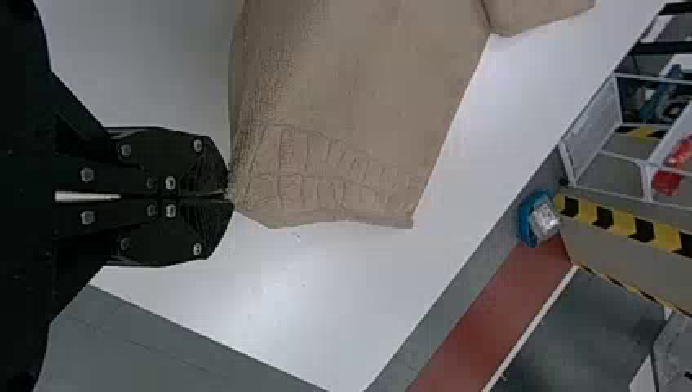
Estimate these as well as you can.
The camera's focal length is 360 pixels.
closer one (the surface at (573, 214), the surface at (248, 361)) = The surface at (248, 361).
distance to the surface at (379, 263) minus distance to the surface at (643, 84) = -1.91 m.
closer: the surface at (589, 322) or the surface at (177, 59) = The surface at (177, 59).
